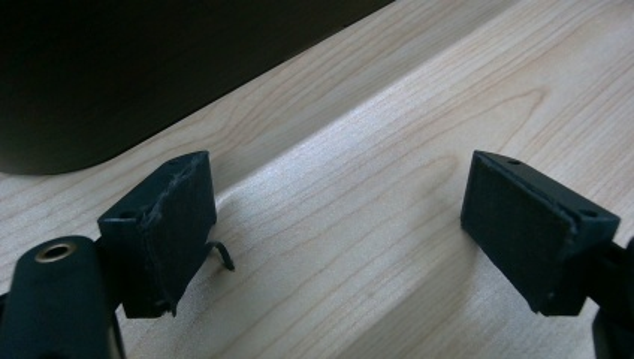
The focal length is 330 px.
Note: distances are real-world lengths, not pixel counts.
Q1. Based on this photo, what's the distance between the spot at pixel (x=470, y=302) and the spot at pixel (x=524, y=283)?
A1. 0.022 meters.

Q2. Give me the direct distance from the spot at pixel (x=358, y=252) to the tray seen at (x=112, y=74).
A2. 0.084 meters.

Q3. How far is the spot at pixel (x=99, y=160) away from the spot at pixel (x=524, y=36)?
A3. 0.171 meters.

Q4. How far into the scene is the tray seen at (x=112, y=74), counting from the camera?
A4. 0.085 meters.

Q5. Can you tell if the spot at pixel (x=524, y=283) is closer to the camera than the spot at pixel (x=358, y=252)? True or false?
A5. True.

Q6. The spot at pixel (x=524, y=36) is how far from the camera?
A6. 0.136 meters.

